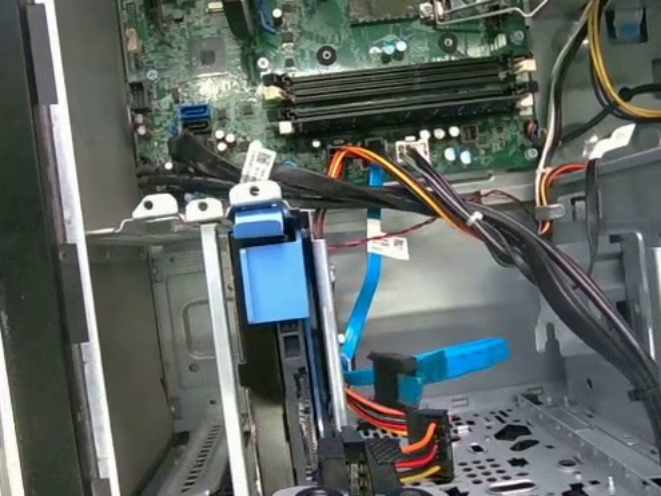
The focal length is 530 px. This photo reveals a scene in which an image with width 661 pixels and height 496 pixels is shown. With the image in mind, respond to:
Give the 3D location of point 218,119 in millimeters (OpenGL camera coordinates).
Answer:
(-67, 77, -318)

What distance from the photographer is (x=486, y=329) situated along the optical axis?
344 millimetres

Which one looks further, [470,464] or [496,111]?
[496,111]

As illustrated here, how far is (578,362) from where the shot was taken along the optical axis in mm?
318

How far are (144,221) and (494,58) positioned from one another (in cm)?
23.7

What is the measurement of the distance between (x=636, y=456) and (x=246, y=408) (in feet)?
0.590

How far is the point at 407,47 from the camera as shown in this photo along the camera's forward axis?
325 millimetres

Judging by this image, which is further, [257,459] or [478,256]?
[478,256]

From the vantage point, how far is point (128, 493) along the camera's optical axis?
0.217m

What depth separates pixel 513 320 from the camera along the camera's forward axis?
1.132 feet

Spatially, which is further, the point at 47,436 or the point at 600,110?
the point at 600,110

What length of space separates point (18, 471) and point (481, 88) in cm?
29.7

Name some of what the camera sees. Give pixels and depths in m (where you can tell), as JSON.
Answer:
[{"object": "bright blue data cable", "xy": [431, 364]}, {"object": "green motherboard", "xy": [365, 14], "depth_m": 0.323}, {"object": "disk wire", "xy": [411, 435]}]

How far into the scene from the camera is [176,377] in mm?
328

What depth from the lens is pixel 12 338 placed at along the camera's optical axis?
0.522 ft

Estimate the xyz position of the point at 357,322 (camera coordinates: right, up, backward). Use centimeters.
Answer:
(1.4, -3.8, -27.2)

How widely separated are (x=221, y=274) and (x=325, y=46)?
0.193 meters

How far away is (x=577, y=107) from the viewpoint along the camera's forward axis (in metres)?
0.338
